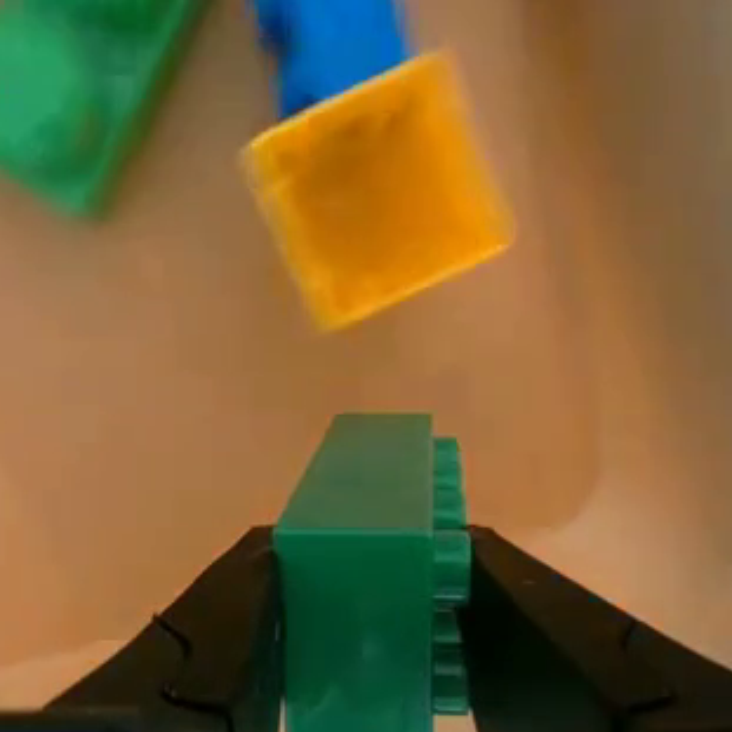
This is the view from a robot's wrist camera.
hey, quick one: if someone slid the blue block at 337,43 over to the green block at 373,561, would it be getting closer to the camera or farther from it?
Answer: closer
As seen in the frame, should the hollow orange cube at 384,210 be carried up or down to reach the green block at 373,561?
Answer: down
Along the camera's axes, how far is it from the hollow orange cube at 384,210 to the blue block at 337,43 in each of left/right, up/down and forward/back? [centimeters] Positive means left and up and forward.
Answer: +0.7, +3.2, +1.0
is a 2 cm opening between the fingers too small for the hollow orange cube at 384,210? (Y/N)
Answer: Y
